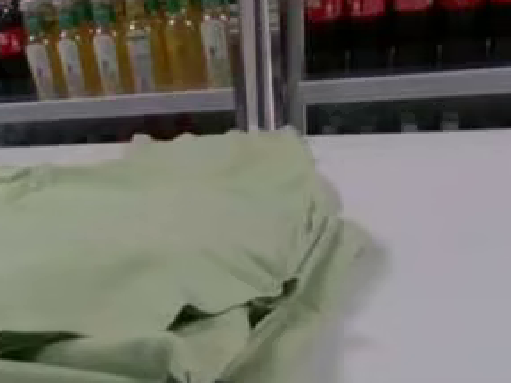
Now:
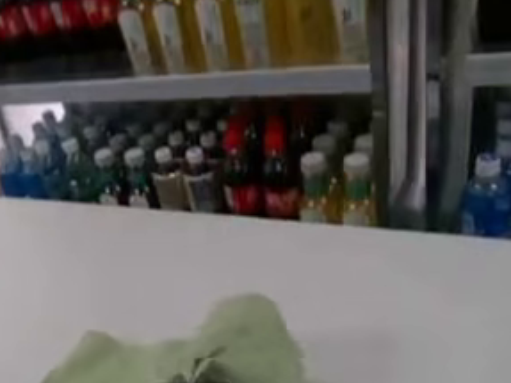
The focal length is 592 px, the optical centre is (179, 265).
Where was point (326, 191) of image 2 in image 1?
hidden
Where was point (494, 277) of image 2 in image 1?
[321, 147]
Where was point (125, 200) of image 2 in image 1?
hidden
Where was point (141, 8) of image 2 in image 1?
[46, 42]
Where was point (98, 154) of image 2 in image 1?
hidden
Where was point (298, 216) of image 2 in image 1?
hidden
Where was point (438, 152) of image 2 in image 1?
hidden
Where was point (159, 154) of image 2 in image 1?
hidden
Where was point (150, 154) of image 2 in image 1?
hidden
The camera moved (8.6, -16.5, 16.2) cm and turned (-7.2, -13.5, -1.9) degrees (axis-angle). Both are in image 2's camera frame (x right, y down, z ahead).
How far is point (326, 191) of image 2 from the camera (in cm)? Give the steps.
Match in image 1: hidden, so can't triangulate
Depth ≈ 94.6 cm
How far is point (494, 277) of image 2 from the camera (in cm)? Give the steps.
Match in image 1: (321, 147)
Lens distortion: small
Without the rotation = (321, 147) rotated by (7.2, 13.5, 1.9) degrees = (495, 60)
Disparity in y = 60 - 277 = -217 px
Pixels from centre = 60 - 265 = -205 px
Depth = (focal length × move down - pixels from centre × move ahead) / disparity = (592 × (-16.5) - (-205) × 16.2) / (-217) = (-9768 - (-3321)) / (-217) = -6447 / (-217) = 29.7 cm
